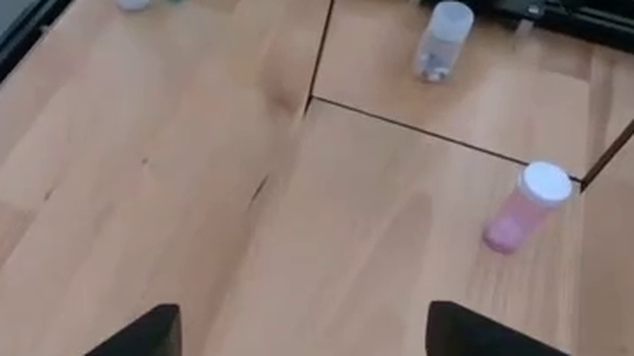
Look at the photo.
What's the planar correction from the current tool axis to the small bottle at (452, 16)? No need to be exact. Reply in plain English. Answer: Move 14cm right and 6cm up.
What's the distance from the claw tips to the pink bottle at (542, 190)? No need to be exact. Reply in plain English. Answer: approx 25cm
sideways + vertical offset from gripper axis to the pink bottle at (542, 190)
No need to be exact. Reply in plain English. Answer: It's 14cm right and 3cm down in the gripper's frame.
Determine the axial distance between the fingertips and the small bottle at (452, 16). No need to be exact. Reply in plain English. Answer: 39cm.
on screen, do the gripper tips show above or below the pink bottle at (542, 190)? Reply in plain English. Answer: In the picture, the gripper tips are below the pink bottle at (542, 190).
